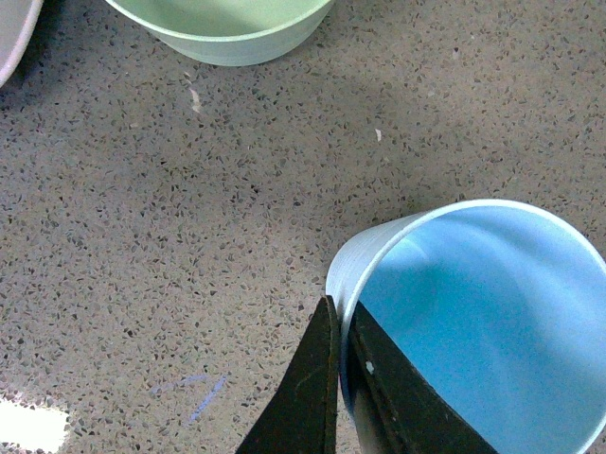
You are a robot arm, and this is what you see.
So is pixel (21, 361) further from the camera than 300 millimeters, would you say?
no
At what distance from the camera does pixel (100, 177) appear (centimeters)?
17.3 centimeters
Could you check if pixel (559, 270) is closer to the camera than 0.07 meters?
no
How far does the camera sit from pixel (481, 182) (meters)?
0.188 meters
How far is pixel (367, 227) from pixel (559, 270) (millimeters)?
89 millimeters
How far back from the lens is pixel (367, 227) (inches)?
7.2 inches
